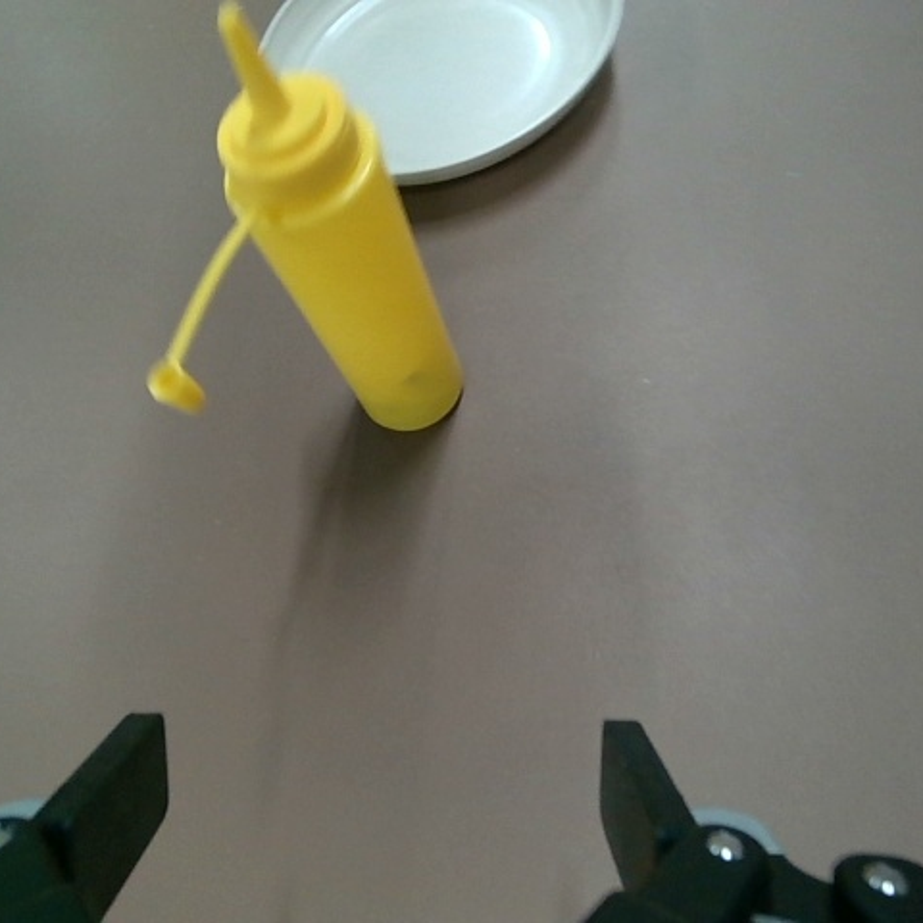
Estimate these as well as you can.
Relative to where the gripper currently aims, the yellow squeeze bottle lies 2.4 centimeters to the left and 13.0 centimeters up.
The axial distance from the jaws to the yellow squeeze bottle is 6.0 centimeters.
